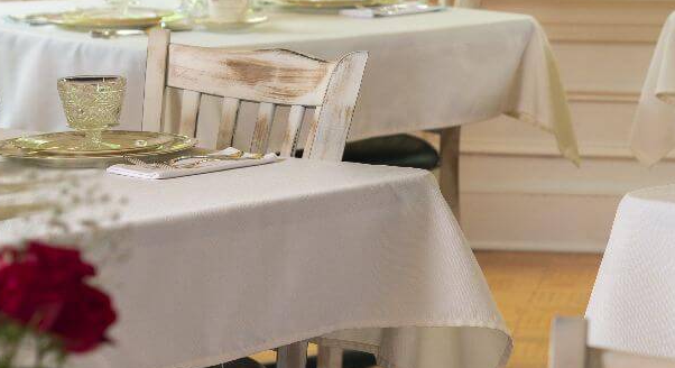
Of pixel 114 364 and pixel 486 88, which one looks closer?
pixel 114 364

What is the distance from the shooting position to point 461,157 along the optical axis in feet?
19.6

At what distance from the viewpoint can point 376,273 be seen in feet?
8.59

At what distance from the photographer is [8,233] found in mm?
2211

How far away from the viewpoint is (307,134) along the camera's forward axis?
2.92 m

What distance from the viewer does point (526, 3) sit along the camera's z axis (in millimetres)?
5844

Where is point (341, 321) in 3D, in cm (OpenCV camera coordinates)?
(1, 18, 259)

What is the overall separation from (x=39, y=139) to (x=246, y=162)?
1.10ft

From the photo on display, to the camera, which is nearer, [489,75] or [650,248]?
[650,248]

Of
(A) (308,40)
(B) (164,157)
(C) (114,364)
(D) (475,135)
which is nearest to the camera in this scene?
(C) (114,364)

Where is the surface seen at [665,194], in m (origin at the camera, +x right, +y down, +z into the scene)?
(0.42, 0.01, 2.48)

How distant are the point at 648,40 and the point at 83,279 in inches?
188

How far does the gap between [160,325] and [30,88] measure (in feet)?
5.97

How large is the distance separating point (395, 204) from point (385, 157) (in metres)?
1.65

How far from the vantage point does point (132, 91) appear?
3876mm

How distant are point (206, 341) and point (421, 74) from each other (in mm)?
1857

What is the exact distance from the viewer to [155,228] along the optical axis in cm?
235

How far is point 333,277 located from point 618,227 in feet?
1.23

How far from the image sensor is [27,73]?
13.5 ft

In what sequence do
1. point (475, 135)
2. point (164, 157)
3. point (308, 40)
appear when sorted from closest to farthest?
point (164, 157) < point (308, 40) < point (475, 135)

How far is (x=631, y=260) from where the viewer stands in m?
2.46

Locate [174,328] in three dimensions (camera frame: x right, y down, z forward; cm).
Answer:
(-19, 17, 239)

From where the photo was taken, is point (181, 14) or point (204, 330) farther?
point (181, 14)
